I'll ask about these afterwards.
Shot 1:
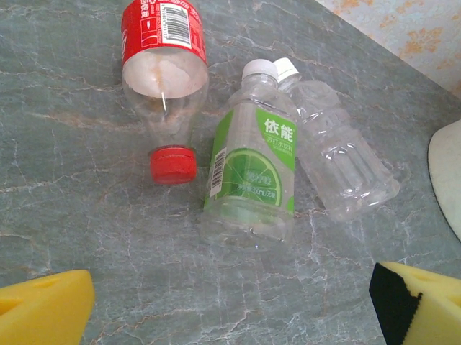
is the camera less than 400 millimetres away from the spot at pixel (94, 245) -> Yes
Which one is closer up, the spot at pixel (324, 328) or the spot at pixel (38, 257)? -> Between the spot at pixel (324, 328) and the spot at pixel (38, 257), the lens is nearest to the spot at pixel (38, 257).
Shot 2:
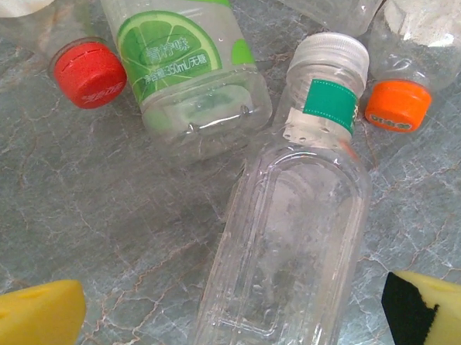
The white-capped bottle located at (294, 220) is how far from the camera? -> The range from the camera to the white-capped bottle located at (294, 220) is 120 millimetres.
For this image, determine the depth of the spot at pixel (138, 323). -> The z-distance from the camera to the spot at pixel (138, 323) is 160 millimetres.
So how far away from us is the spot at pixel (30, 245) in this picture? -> Along the camera's viewing axis, the spot at pixel (30, 245) is 161 millimetres out.
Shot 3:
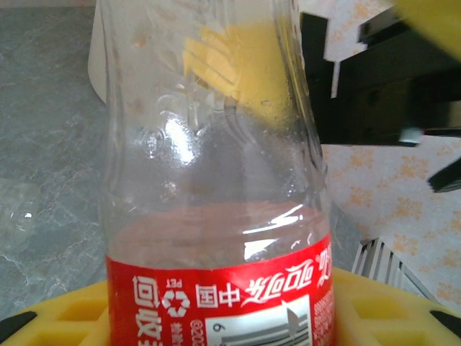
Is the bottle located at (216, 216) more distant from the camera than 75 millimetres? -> No
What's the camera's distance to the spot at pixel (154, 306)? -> In this image, the depth of the spot at pixel (154, 306) is roughly 50 millimetres.
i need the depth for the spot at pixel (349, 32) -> The image puts the spot at pixel (349, 32) at a depth of 501 millimetres.
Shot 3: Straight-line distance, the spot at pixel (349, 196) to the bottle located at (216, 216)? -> Taking depth into account, the spot at pixel (349, 196) and the bottle located at (216, 216) are 644 millimetres apart.
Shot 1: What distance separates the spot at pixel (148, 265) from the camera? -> In camera coordinates, the spot at pixel (148, 265) has a depth of 193 millimetres.
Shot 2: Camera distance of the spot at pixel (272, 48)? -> Measured from the camera, the spot at pixel (272, 48) is 194 millimetres away.
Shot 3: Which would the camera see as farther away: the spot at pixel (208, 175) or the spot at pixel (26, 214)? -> Measured from the camera, the farther of the spot at pixel (208, 175) and the spot at pixel (26, 214) is the spot at pixel (26, 214).
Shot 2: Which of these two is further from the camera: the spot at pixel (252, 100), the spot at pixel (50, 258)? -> Comparing how far the spot at pixel (252, 100) and the spot at pixel (50, 258) are from the camera, the farther is the spot at pixel (50, 258).
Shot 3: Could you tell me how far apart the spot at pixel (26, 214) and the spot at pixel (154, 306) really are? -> From the spot at pixel (26, 214) to the spot at pixel (154, 306) it is 319 millimetres.
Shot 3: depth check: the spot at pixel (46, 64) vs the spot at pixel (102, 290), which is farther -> Ranking the spot at pixel (46, 64) and the spot at pixel (102, 290) by depth, the farther comes out as the spot at pixel (46, 64).
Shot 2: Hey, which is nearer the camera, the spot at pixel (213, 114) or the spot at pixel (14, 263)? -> From the camera's viewpoint, the closer of the spot at pixel (213, 114) and the spot at pixel (14, 263) is the spot at pixel (213, 114).
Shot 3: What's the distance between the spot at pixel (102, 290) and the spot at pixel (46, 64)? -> The actual distance between the spot at pixel (102, 290) and the spot at pixel (46, 64) is close to 445 millimetres.
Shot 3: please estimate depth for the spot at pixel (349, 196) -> The range from the camera to the spot at pixel (349, 196) is 637 millimetres.
